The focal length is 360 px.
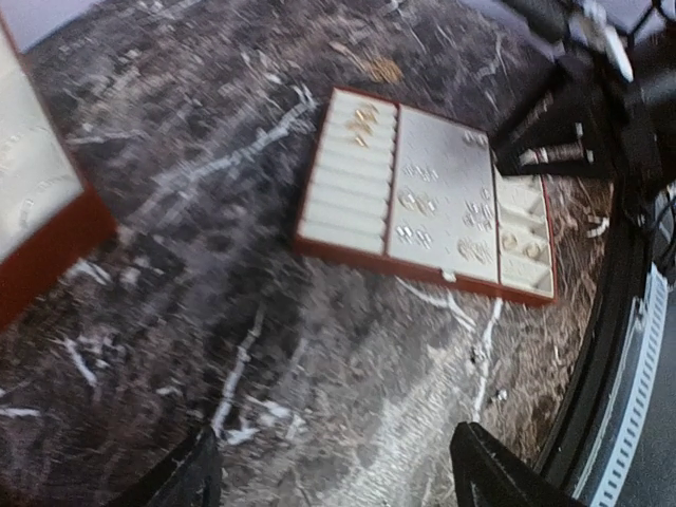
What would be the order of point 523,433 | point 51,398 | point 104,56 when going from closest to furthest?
point 51,398 < point 523,433 < point 104,56

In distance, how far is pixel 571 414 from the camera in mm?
239

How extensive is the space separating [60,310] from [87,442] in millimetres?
95

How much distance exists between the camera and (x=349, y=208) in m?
0.252

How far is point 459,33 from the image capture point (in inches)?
16.28

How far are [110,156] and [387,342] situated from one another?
0.874ft

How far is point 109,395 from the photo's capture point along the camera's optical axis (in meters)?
0.196

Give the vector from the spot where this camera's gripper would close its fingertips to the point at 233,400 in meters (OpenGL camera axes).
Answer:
(-0.062, -0.038, -0.119)

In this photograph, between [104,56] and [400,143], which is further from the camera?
[104,56]

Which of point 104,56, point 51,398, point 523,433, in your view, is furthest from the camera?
point 104,56

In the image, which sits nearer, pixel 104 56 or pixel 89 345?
pixel 89 345

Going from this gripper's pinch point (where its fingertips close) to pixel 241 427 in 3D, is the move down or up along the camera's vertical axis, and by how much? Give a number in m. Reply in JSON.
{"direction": "down", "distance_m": 0.054}

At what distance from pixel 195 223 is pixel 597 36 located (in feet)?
0.929

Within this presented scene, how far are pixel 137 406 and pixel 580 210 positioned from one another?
1.436 feet

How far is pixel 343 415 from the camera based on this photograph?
0.218 meters

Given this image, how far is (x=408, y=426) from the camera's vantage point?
0.725ft

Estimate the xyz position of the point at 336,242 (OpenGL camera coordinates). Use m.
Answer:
(0.005, 0.008, -0.240)

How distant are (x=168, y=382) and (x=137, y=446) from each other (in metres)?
0.049

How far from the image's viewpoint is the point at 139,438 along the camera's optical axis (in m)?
0.190

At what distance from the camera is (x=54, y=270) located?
20.6 cm

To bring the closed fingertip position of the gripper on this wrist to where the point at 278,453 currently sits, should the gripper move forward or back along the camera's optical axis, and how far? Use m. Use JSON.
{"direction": "forward", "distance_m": 0.110}

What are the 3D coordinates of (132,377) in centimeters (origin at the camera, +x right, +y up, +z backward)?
(-12.8, -8.0, -20.4)

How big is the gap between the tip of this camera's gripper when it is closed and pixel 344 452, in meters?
0.137

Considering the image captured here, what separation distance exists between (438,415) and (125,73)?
1.367 ft

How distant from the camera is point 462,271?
243 millimetres

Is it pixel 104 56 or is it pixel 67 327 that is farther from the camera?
pixel 104 56

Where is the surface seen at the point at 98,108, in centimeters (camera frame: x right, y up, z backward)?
(-21.9, 14.0, -27.8)
